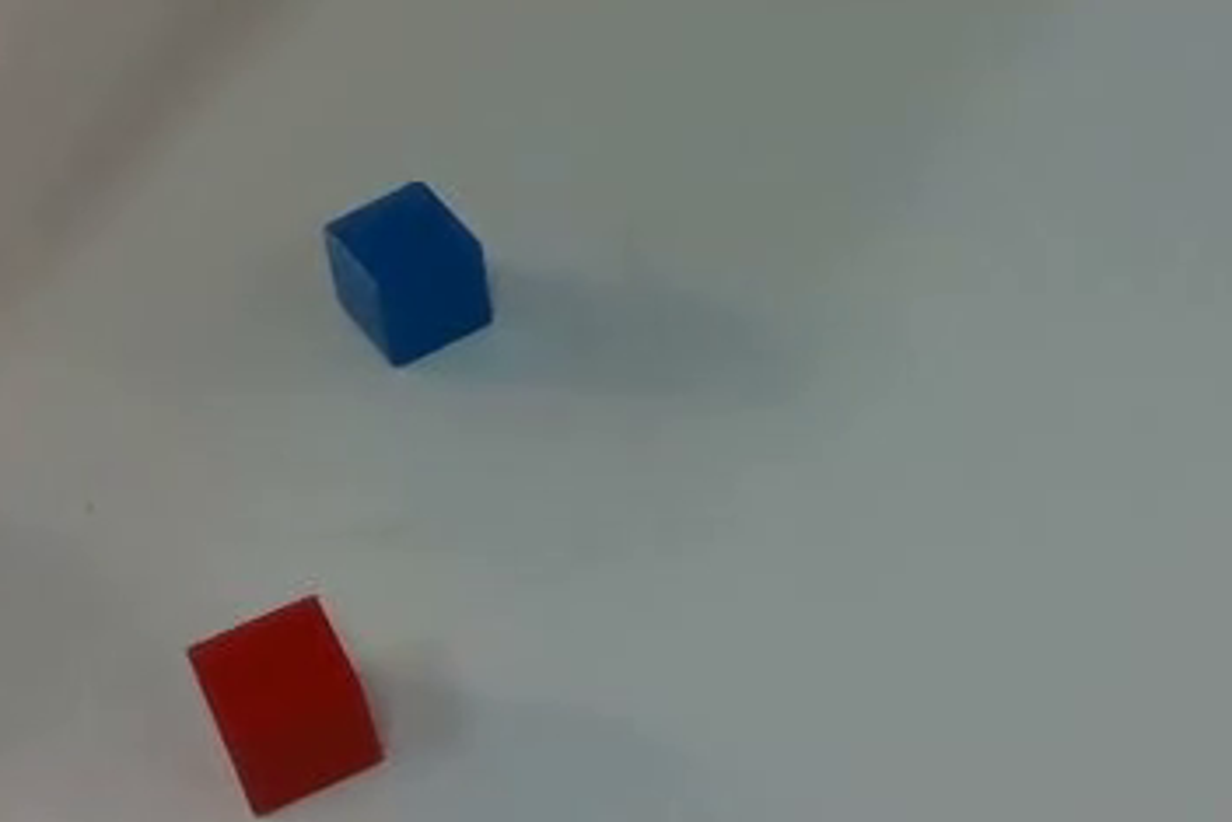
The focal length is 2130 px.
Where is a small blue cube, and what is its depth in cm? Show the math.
Pixel: (407, 267)
Opposite edges: (375, 202), (447, 346)
Span in pixels = √((447 − 375)² + (346 − 202)²) = 161 px
Physical span ≈ 4.0 cm
Distance from the camera = focal length × physical span / span in pixels = 2130 × 4.0 / 161 = 52.9 cm
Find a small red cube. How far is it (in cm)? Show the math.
Pixel: (288, 701)
Opposite edges: (254, 621), (324, 789)
Span in pixels = √((324 − 254)² + (789 − 621)²) = 182 px
Physical span ≈ 3.9 cm
Distance from the camera = focal length × physical span / span in pixels = 2130 × 3.9 / 182 = 45.6 cm
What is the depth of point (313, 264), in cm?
56.1
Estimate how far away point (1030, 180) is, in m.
0.572
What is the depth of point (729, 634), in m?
0.479
